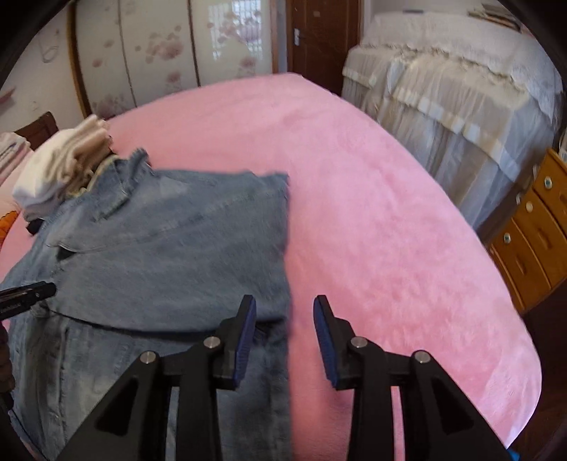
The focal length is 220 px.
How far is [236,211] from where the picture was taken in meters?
0.24

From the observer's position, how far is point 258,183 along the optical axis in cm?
27.0

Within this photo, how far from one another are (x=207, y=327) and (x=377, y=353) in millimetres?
144

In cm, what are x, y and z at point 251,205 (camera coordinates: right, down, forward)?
(-3.7, -4.3, 24.1)

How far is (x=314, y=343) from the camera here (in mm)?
162

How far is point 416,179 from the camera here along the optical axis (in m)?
0.30

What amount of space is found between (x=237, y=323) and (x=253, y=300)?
0.02 metres

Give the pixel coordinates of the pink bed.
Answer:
(372,212)

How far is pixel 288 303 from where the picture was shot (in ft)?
0.56

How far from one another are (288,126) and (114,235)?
1.315ft

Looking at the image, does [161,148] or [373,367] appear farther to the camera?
[161,148]

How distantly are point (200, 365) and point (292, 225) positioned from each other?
19.1 centimetres

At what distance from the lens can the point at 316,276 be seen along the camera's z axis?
0.20m

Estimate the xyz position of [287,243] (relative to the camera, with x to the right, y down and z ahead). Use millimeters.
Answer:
(3, 0, 225)

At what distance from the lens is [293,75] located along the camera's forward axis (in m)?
1.02

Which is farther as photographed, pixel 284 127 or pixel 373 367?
pixel 284 127

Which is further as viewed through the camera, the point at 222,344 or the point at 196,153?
the point at 196,153

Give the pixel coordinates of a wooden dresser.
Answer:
[532, 227]

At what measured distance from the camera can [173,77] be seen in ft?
4.49
